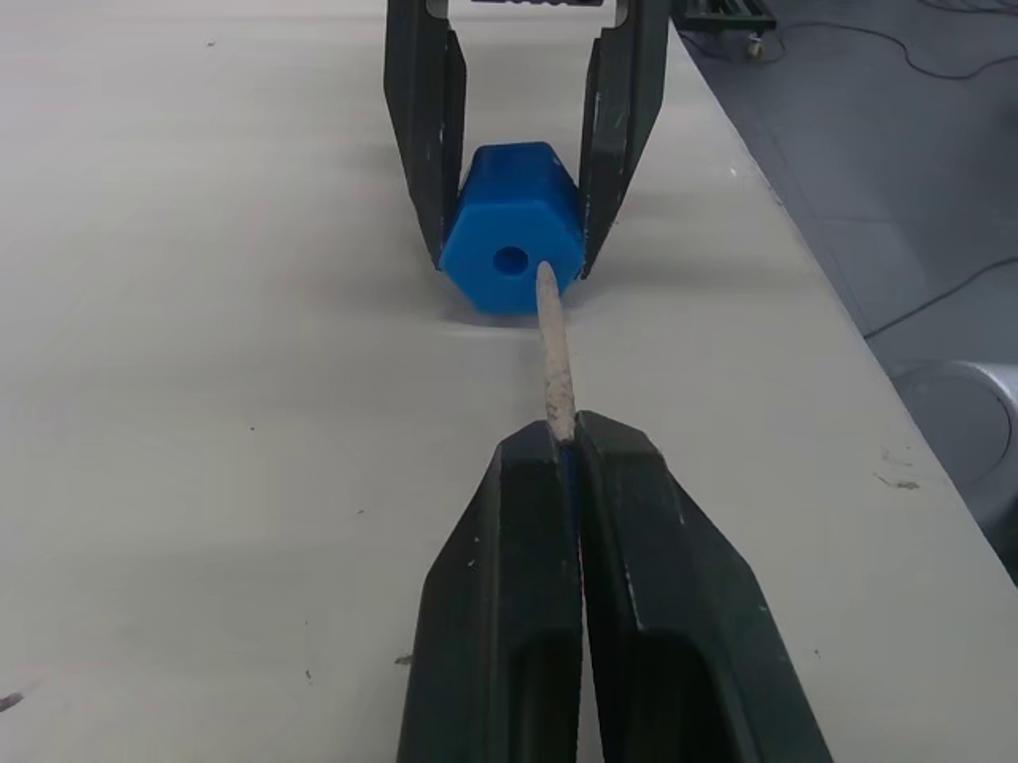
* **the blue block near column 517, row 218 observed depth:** 12.8 cm
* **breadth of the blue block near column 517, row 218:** 2.7 cm
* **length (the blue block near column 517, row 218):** 3.8 cm
